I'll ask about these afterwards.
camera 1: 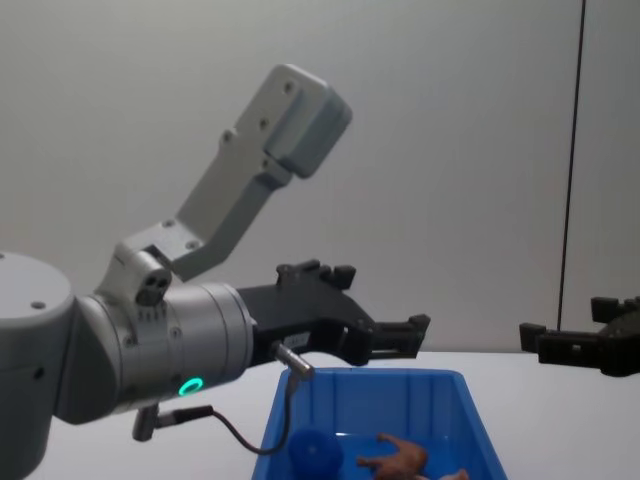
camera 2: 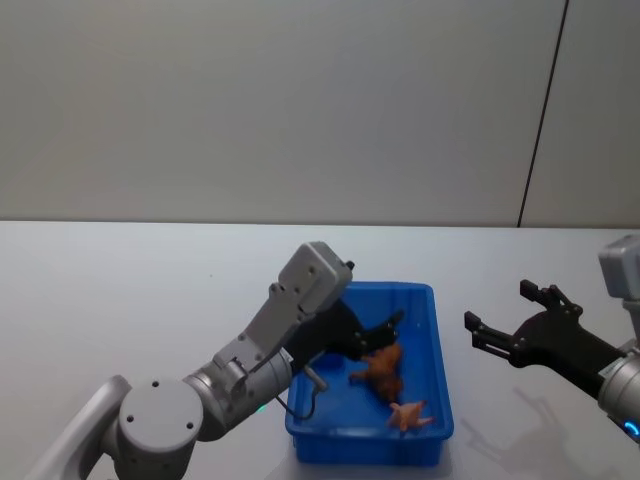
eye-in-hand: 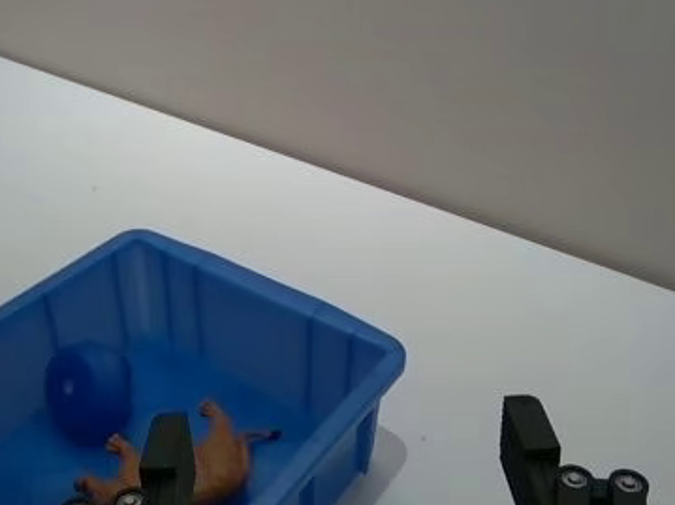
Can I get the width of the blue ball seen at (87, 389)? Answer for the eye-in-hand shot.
4 cm
